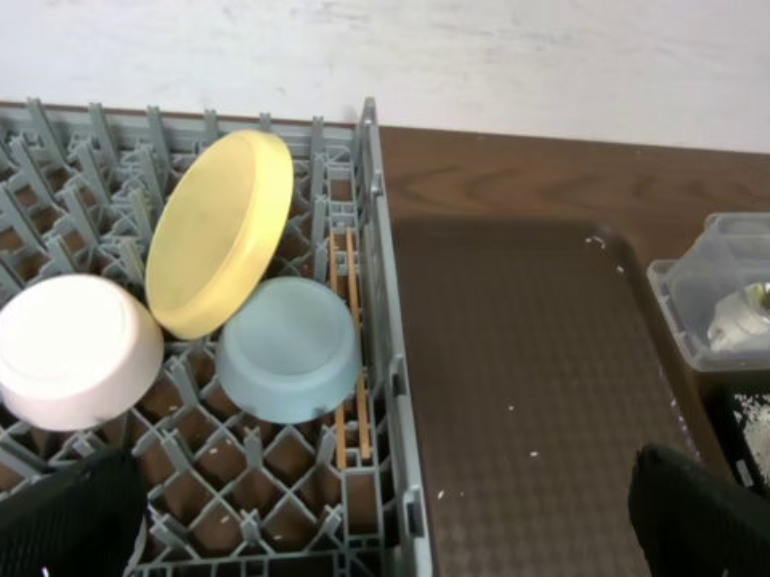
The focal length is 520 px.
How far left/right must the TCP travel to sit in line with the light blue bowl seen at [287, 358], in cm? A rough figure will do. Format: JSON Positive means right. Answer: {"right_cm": -7}
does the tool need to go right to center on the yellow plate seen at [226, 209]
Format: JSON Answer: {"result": false}
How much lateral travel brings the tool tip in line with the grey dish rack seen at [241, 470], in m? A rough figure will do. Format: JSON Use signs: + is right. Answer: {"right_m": -0.11}
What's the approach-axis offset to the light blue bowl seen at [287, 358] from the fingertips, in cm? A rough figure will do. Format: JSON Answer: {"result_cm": 25}
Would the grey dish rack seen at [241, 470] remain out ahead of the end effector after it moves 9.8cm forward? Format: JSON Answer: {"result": true}
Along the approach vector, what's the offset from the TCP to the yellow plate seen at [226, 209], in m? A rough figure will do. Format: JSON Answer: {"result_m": 0.31}
